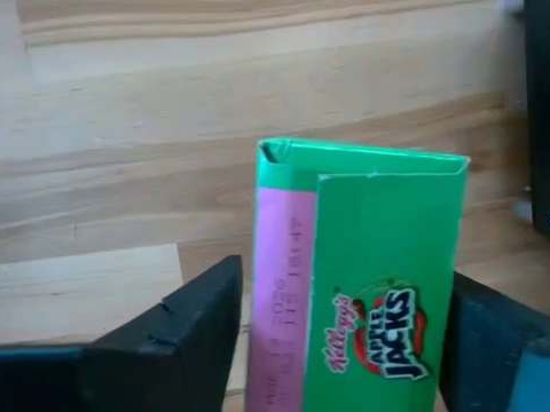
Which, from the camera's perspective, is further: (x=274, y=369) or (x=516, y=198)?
(x=516, y=198)

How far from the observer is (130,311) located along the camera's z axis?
20.9 cm

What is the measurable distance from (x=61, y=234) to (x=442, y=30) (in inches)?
8.68

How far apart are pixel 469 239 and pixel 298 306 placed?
0.152m

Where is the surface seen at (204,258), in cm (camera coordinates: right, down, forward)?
(-3.7, 2.8, 20.0)

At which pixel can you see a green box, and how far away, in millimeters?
(382, 285), 68 millimeters

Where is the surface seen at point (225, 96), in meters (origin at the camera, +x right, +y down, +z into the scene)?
(-0.024, -0.054, 0.186)

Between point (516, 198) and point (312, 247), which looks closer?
point (312, 247)

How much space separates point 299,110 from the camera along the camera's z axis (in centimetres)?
18.4

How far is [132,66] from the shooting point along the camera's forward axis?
0.187 meters

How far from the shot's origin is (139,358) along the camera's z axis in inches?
1.90

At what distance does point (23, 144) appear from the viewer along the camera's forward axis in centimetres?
19.8

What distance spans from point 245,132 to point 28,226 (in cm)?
12.8

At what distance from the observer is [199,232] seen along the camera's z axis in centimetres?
19.8

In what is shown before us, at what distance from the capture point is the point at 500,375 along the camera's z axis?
6.3cm

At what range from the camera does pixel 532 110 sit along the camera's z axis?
0.154 metres

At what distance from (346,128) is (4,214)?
18.7 centimetres

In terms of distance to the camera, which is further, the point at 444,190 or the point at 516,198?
the point at 516,198
